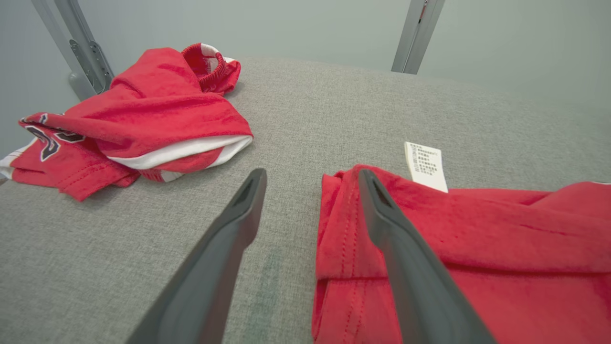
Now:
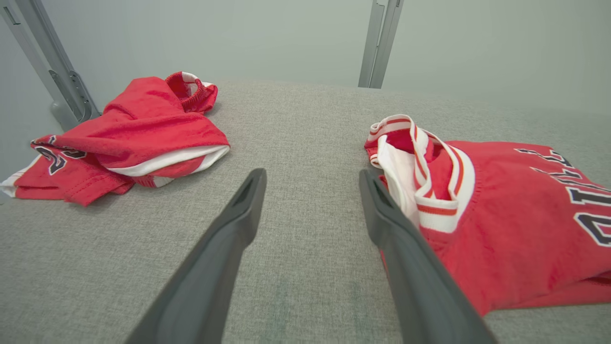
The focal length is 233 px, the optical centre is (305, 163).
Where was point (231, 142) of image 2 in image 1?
[254, 131]
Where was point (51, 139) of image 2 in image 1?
[42, 118]
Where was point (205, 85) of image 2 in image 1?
[227, 60]
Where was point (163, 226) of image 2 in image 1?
[169, 233]
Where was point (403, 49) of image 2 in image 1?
[447, 32]
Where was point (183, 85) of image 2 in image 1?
[201, 60]
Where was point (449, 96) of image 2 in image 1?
[507, 90]
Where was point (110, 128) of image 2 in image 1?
[112, 108]
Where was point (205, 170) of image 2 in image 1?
[223, 164]
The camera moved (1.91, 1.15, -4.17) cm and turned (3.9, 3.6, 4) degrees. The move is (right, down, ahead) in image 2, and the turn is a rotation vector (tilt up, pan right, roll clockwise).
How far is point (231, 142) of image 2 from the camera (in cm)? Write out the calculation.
Same point in image 1: (254, 131)
Lens distortion: small
With the camera's turn undone = (254, 131) rotated by (-3.9, -3.6, -4) degrees = (237, 151)
Parallax in y = 151 - 142 = 9 px, too small to triangulate
Depth ≈ 25.9 cm
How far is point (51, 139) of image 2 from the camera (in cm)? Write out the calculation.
Same point in image 1: (42, 118)
Lens distortion: too large to triangulate
Depth ≈ 17.7 cm
